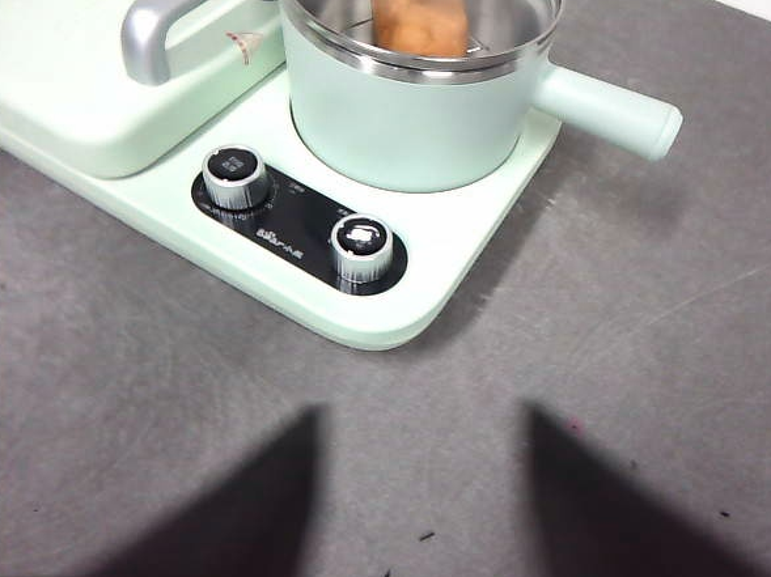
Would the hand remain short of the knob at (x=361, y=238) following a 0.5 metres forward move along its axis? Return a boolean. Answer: False
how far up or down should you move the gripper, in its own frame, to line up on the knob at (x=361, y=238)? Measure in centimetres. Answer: 2.1 centimetres down
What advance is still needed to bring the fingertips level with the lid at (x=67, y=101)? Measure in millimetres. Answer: 235 millimetres
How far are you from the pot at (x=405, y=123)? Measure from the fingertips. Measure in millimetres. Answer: 222 millimetres
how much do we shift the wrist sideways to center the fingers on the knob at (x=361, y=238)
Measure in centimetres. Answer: 3.2 centimetres to the left
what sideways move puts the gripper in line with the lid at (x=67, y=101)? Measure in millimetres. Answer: 194 millimetres to the left
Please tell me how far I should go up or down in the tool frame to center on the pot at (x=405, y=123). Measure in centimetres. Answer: 3.6 centimetres up
